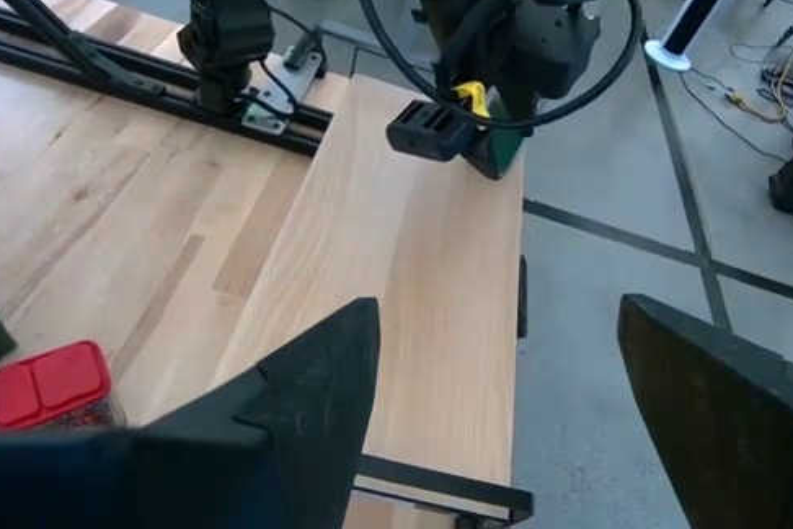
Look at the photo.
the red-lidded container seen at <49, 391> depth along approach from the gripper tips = 19.5 cm
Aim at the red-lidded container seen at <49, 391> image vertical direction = down
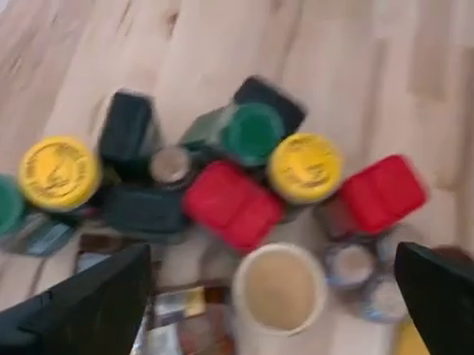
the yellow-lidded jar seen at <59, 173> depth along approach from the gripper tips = 13.5 cm
